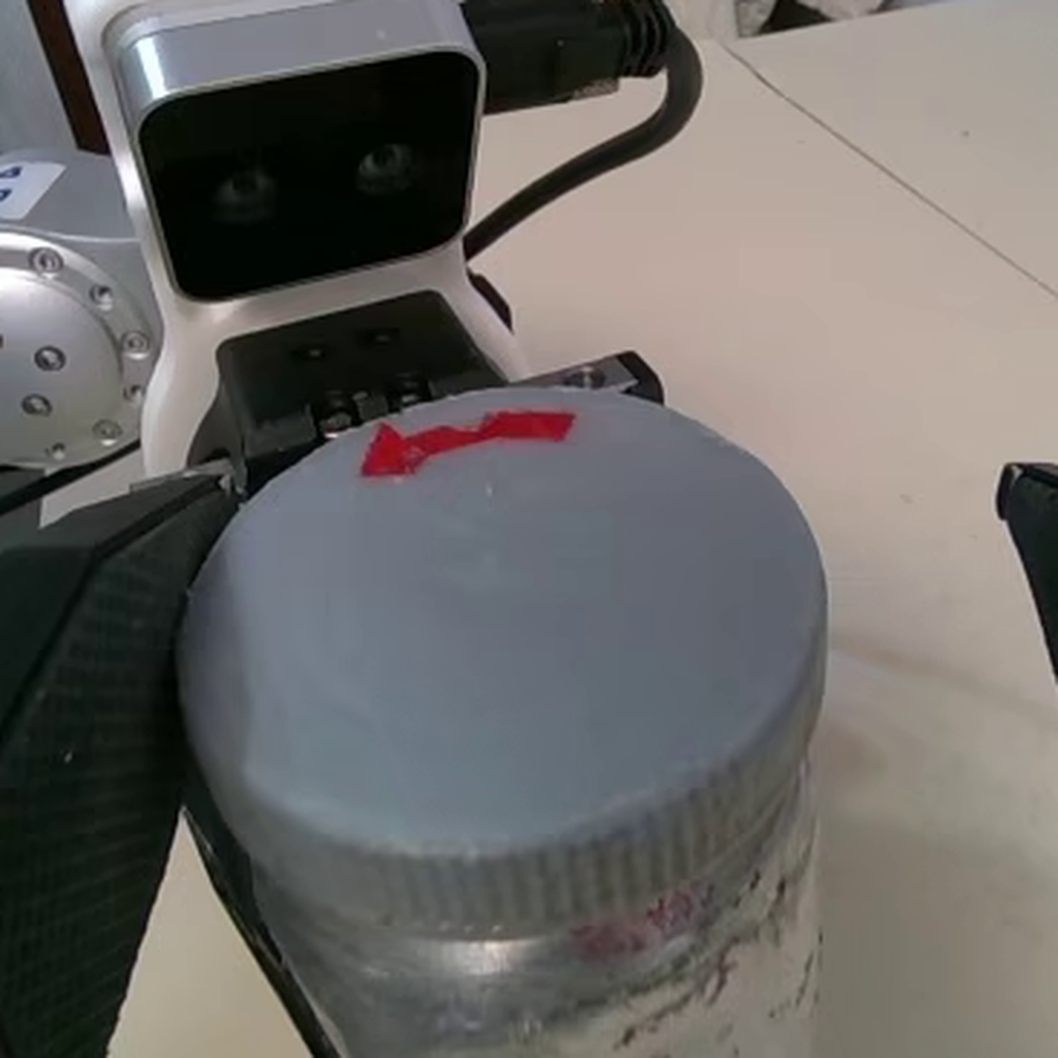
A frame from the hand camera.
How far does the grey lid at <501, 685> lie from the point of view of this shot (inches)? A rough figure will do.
3 inches
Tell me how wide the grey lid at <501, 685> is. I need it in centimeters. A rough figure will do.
5 centimeters
